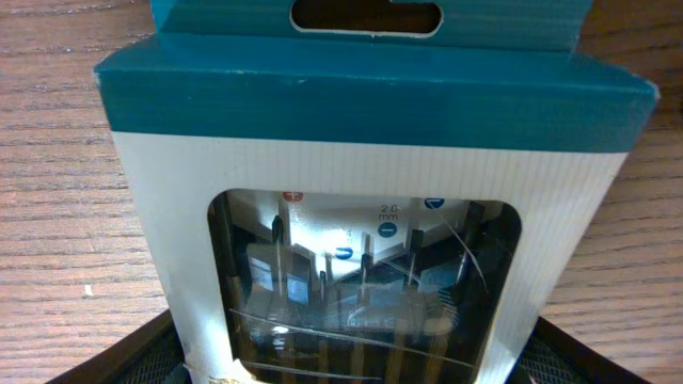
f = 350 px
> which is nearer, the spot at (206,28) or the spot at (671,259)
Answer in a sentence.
Of the spot at (206,28) and the spot at (671,259), nearest the camera position is the spot at (206,28).
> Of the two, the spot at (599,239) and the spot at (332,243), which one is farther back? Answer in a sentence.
Of the spot at (599,239) and the spot at (332,243), the one sitting further away is the spot at (599,239).
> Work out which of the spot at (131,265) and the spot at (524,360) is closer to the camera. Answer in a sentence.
Looking at the spot at (131,265) and the spot at (524,360), the camera sits closer to the spot at (524,360).
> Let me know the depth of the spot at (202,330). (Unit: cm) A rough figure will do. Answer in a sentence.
The distance between the lens and the spot at (202,330) is 7 cm.
